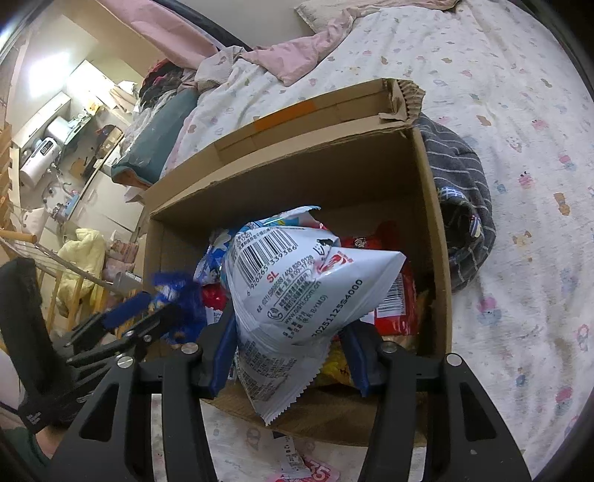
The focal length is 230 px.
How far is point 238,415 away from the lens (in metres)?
0.129

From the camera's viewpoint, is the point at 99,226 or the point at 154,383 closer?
the point at 154,383

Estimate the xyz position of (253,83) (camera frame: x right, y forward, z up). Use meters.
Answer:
(-0.103, 0.549, 0.486)

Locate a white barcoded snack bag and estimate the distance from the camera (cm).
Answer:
(307, 293), 8.2 cm

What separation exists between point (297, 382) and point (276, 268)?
0.218ft

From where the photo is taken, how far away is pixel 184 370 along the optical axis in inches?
2.46

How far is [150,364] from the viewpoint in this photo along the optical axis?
6.8cm

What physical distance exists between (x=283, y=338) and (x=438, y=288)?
0.264ft

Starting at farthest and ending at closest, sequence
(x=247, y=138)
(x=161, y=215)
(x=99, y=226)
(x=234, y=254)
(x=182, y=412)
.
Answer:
(x=99, y=226) → (x=247, y=138) → (x=161, y=215) → (x=234, y=254) → (x=182, y=412)

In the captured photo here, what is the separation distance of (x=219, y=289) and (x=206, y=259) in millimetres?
40

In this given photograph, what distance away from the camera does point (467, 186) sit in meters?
0.145

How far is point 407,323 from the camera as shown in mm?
128

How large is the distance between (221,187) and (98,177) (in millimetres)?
2716

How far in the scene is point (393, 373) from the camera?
0.197 feet

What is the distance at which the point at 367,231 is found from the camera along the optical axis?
20.7 cm

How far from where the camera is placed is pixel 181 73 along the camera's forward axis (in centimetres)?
64.0

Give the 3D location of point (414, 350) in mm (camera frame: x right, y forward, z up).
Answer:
(82, 121, -67)

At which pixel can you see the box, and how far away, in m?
(297, 174), 0.165 m

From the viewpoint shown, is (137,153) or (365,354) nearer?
(365,354)
